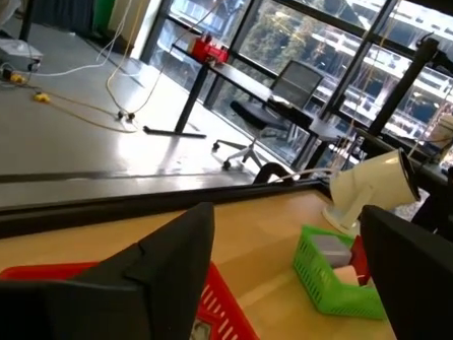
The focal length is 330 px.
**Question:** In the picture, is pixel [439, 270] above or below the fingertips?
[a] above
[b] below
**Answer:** b

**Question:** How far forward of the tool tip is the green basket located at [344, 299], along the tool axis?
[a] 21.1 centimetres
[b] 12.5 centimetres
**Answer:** a

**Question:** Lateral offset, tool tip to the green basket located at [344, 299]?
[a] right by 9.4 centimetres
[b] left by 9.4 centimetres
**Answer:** a

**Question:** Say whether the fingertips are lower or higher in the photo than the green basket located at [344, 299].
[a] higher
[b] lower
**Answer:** a

